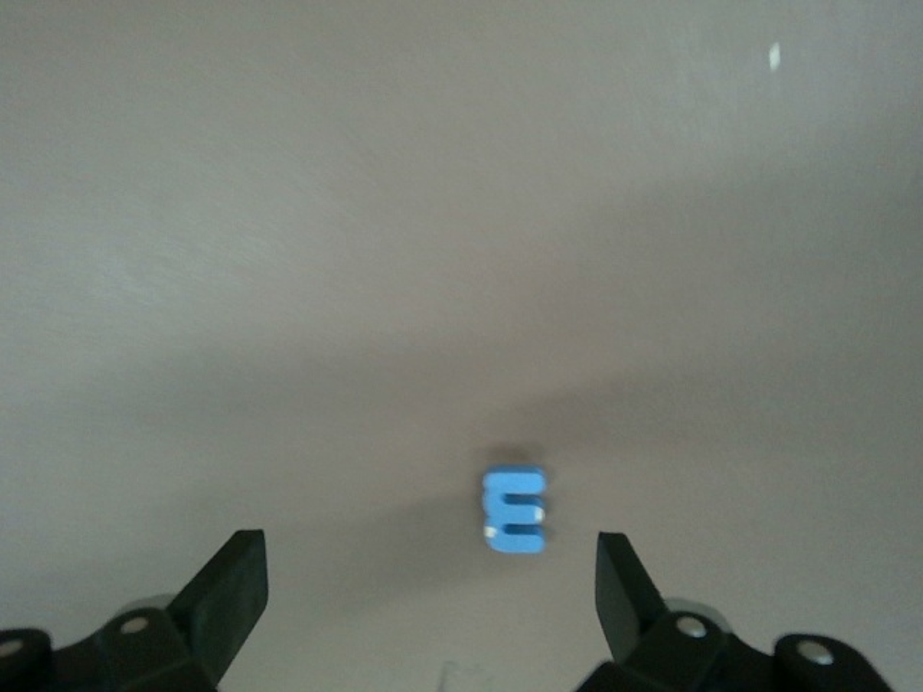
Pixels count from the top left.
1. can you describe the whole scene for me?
the camera looks over a mostly bare, greyish surface with soft shadows across it. a small blue letter, like an m or e turned on its side, sits below the middle, and two black gripper fingers with metal screws poke in from the bottom corners.
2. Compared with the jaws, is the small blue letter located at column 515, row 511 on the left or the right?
right
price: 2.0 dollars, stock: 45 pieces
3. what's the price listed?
the listed price is 2.0 dollars.
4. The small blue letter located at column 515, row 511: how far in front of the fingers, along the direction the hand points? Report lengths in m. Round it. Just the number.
0.07
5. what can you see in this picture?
a small blue letter shape on a plain greyish surface, with two black gripper fingers at the bottom.
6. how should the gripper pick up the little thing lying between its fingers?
pinch it gently by its sides
